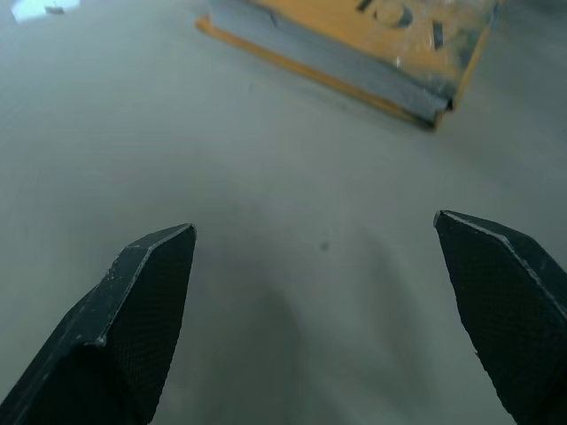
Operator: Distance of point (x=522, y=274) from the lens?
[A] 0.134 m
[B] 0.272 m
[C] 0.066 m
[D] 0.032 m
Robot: C
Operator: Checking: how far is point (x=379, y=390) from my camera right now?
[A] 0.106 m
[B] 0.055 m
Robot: A
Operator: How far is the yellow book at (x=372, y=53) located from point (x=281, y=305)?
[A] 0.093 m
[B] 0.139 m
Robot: B
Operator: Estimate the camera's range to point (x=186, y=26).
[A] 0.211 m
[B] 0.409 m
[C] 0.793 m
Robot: A
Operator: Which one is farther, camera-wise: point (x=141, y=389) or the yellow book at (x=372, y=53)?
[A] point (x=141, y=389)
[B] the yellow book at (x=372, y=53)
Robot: B
